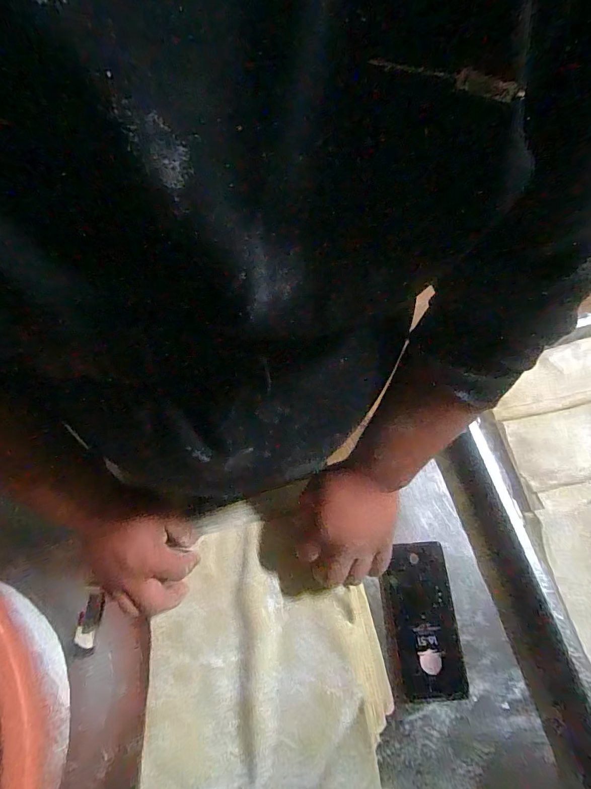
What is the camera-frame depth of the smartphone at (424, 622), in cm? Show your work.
Opposite edges: (404, 544), (434, 701)
True size across the line of sight ≈ 18.6 cm
Apparent size = √((434 - 404)² + (701 - 544)²) = 160 px
Focal length ≈ 390 px
Depth = focal length · true size / apparent size = 390 · 18.6 / 160 = 45.3 cm
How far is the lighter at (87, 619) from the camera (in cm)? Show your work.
Opposite edges: (98, 589), (81, 651)
True size across the line of sight ≈ 7.8 cm
Apparent size = √((98 - 81)² + (651 - 589)²) = 64 px
Depth = focal length · true size / apparent size = 390 · 7.8 / 64 = 47.5 cm
